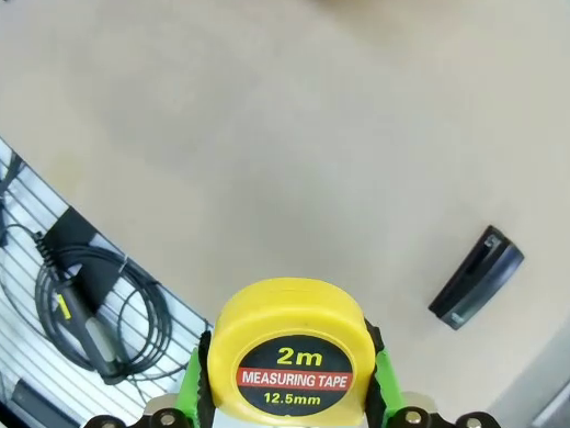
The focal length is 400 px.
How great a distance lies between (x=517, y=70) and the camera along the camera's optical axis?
381 mm

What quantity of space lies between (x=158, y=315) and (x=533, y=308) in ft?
1.724

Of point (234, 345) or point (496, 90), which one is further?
point (496, 90)

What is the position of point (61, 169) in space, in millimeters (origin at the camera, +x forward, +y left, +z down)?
(398, 250, -54)

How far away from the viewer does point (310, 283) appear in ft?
0.404

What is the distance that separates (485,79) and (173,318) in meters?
0.532

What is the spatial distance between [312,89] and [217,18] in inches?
4.96

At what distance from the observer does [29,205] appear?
55.1 centimetres

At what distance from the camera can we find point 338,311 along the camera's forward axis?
0.113 meters

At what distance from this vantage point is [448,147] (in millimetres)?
395

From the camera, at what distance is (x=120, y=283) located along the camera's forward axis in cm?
56.2

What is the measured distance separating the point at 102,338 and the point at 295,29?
494 millimetres

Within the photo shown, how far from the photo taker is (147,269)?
1.357 feet

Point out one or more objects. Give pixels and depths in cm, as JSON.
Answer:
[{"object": "round yellow tape measure", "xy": [293, 351], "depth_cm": 11.3}]

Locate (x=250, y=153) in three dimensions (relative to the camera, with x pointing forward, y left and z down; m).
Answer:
(0.397, 0.035, -0.061)

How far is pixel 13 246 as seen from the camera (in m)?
0.557

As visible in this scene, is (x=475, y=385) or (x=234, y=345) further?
(x=475, y=385)

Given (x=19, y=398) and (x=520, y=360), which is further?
(x=19, y=398)
